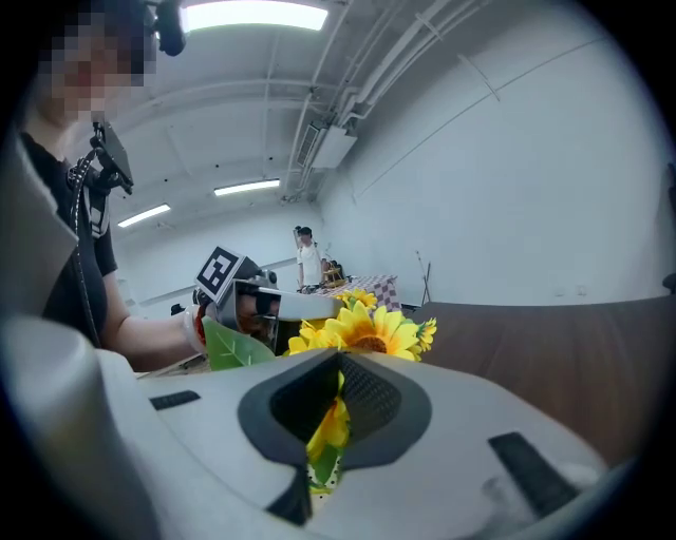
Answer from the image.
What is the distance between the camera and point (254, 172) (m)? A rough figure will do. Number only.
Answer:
2.7
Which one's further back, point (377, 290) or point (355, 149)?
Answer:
point (355, 149)
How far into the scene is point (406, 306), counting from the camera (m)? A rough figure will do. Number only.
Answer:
2.4
